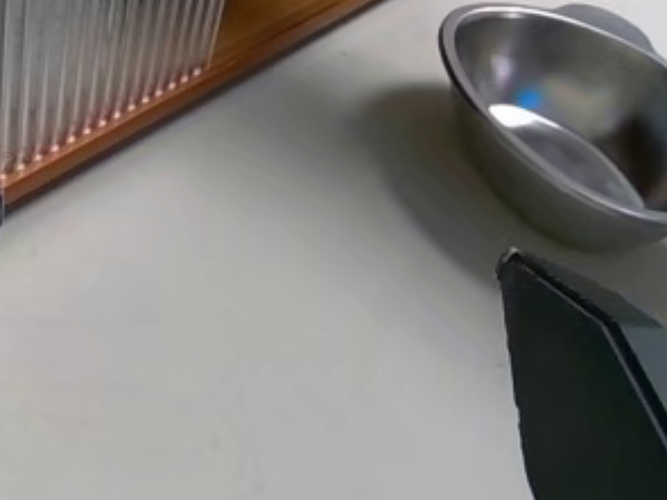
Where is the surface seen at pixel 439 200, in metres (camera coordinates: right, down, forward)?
(0.040, -0.020, 0.356)

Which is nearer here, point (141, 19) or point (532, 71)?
point (141, 19)

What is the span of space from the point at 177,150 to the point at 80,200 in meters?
0.048

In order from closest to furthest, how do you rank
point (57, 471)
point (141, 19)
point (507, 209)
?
point (57, 471), point (141, 19), point (507, 209)

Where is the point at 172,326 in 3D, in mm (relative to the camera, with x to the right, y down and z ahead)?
(-50, 24, 273)

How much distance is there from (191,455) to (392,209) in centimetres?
13.8

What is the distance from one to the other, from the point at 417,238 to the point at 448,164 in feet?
0.167

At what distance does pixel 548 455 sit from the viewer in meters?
0.103

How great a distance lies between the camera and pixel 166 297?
0.918 ft

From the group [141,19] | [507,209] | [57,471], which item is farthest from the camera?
[507,209]

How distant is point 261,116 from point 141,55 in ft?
0.241

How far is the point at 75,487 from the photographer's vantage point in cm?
22.6

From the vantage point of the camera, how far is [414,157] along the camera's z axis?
1.220 ft

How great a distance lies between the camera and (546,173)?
0.329 meters

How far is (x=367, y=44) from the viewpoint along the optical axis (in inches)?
16.78

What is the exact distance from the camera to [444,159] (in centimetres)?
37.6

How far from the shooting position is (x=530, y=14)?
0.408 meters

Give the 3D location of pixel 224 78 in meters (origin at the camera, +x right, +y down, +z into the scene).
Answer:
(-0.044, -0.069, 0.351)

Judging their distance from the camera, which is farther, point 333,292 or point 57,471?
point 333,292

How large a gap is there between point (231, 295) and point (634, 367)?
0.210 metres

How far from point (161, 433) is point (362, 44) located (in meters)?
0.241

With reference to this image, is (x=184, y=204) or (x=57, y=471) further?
(x=184, y=204)

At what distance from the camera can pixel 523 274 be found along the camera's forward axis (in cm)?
11.2
